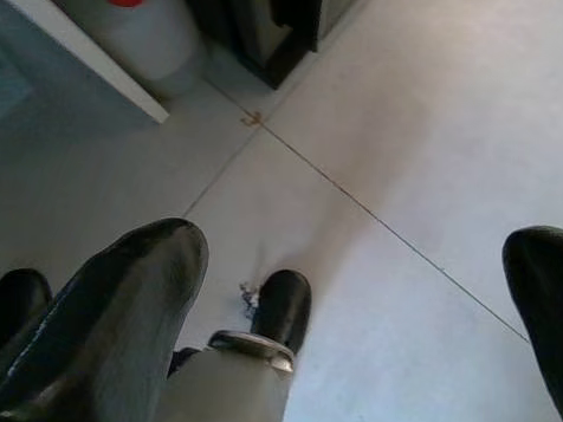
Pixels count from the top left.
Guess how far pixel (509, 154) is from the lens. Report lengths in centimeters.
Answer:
64.8 cm
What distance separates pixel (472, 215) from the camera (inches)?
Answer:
25.4 in
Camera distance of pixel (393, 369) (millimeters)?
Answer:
644 mm
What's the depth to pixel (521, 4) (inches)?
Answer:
26.1 in
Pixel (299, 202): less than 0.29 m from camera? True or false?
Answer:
false
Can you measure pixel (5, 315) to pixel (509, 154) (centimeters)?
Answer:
71.7 cm
